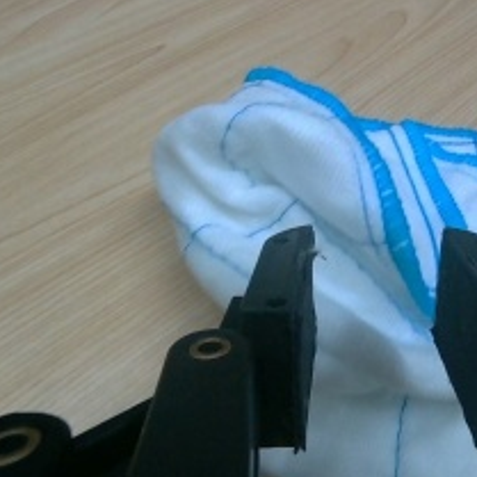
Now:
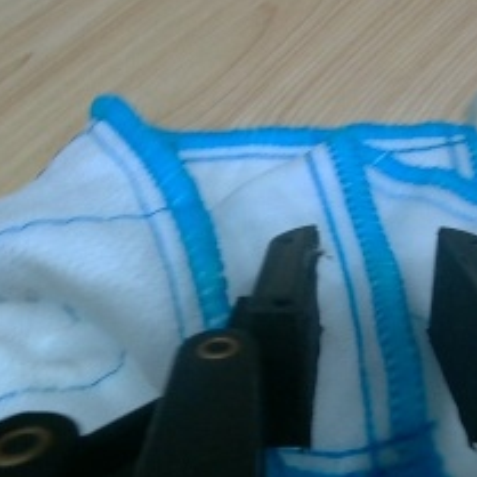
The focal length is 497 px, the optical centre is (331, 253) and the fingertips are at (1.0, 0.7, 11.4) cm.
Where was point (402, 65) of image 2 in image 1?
[443, 91]
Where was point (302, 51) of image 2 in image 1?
[371, 72]
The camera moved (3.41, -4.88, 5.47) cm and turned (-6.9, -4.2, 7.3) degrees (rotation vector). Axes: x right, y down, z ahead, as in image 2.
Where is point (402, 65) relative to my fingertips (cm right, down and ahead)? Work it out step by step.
Match in image 1: (443, 91)
Lens distortion: small
Without the rotation = (443, 91) rotated by (6.9, 4.2, -7.3) degrees = (462, 1)
Parallax in y = 1 - 65 = -64 px
Pixels from centre = 1 - 253 = -252 px
Depth = (focal length * move down - pixels from centre * move ahead) / parallax = (497 * (-4.88) - (-252) * 5.47) / (-64) = (-2425.36 - (-1378.44)) / (-64) = -1046.92 / (-64) = 16.4 cm
Right of the camera = (x - centre x) * depth / focal length = (402 - 331) * 16.4 / 497 = 2.3 cm
Down from the camera = (y - centre y) * depth / focal length = (65 - 253) * 16.4 / 497 = -6.2 cm
Offset = (right, down, depth) - fingertips = (2.3, -6.2, 16.4) - (1.0, 0.7, 11.4) = (1.3, -6.9, 5.0) cm
Between the fingers? no
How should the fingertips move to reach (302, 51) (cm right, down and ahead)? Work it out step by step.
Match in image 1: (371, 72)
Lens distortion: small
Without the rotation = (371, 72) rotated by (6.9, 4.2, -7.3) degrees = (382, -7)
Parallax in x = 382 - 302 = 80 px
Pixels from centre = 382 - 331 = 51 px
Depth = (focal length * move right - pixels from centre * move ahead) / parallax = (497 * 3.41 - 51 * 5.47) / 80 = (1694.77 - 278.97) / 80 = 1415.8 / 80 = 17.7 cm
Right of the camera = (x - centre x) * depth / focal length = (302 - 331) * 17.7 / 497 = -1.0 cm
Down from the camera = (y - centre y) * depth / focal length = (51 - 253) * 17.7 / 497 = -7.2 cm
Offset = (right, down, depth) - fingertips = (-1.0, -7.2, 17.7) - (1.0, 0.7, 11.4) = (-2.0, -7.9, 6.3) cm
Between the fingers? no
